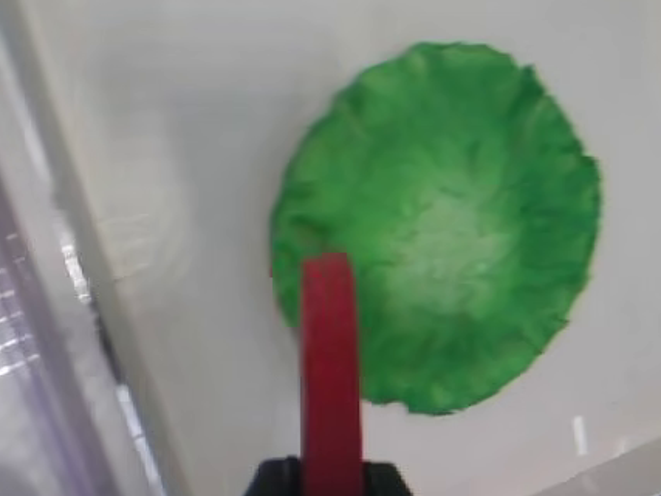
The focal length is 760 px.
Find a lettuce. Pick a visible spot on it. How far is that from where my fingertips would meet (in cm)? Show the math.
Where the fingertips would meet: at (330, 493), depth ≈ 12.1 cm
Lettuce: at (446, 230), depth ≈ 26.0 cm
Forward = object depth - fingertip depth = 26.0 - 12.1 = 13.9 cm
Right of the fingertips ≈ 4.1 cm
Down from the fingertips ≈ -5.8 cm
Total distance = √(forward² + right² + down²) = √(13.9² + 4.1² + (-5.8)²) = 15.6 cm
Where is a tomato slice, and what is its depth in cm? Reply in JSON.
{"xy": [330, 383], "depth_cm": 10.4}
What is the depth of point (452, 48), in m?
0.247
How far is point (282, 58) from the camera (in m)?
0.255
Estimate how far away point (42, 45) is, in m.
0.237
